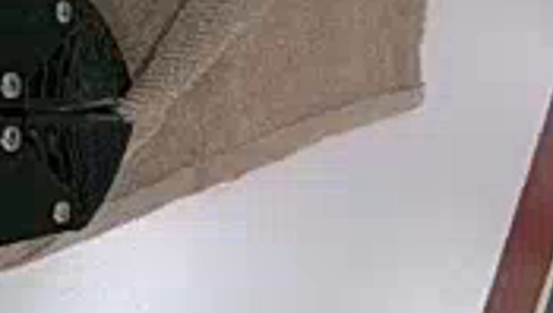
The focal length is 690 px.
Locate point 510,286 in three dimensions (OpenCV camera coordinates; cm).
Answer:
(92.2, 51.0, 264.4)

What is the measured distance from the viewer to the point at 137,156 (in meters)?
0.287

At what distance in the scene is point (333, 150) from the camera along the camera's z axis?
0.376 meters

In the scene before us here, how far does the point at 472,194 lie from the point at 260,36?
249 millimetres

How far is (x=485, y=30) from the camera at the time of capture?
45.5 centimetres

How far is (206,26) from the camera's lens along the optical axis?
11.03 inches

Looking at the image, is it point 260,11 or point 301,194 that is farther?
point 301,194

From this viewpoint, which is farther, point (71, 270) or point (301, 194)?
point (301, 194)

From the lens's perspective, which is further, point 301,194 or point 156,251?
point 301,194

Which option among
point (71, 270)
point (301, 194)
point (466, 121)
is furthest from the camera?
point (466, 121)

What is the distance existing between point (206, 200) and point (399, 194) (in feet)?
0.503

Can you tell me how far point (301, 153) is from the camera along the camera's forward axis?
359mm

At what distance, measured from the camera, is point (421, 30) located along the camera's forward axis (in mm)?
395

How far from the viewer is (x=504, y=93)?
1.625ft

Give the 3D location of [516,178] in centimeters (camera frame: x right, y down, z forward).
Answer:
(19.6, 1.8, 54.3)

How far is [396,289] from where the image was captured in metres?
0.456

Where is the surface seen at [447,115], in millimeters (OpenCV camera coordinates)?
(115, -27, 449)

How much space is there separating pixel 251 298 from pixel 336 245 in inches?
2.54

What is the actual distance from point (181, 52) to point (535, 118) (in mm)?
365

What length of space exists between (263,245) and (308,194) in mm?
37

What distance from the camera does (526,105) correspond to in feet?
1.723

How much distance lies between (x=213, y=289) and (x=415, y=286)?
0.184 m

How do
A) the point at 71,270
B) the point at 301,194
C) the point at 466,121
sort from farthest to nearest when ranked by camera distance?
the point at 466,121, the point at 301,194, the point at 71,270
